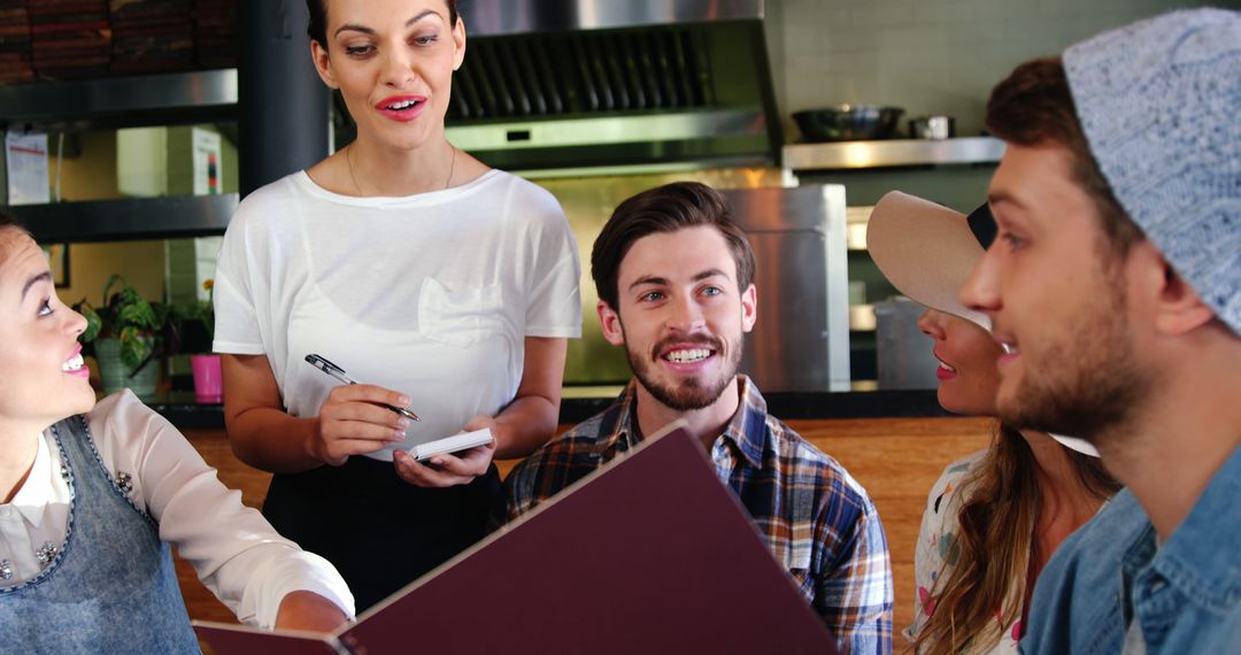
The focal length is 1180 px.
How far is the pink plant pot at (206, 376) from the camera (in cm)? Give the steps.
Opposite edges: (205, 354), (209, 404)
Physical span ~ 14.6 cm
Span in the image = sqrt((209 - 205)**2 + (404 - 354)**2) = 50 px
Distance = focal length * physical span / span in the image = 1180 * 14.6 / 50 = 344.6 cm
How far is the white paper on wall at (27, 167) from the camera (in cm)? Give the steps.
Opposite edges: (25, 132), (29, 204)
Physical span ~ 25.6 cm
Span in the image = sqrt((29 - 25)**2 + (204 - 132)**2) = 72 px
Distance = focal length * physical span / span in the image = 1180 * 25.6 / 72 = 419.6 cm
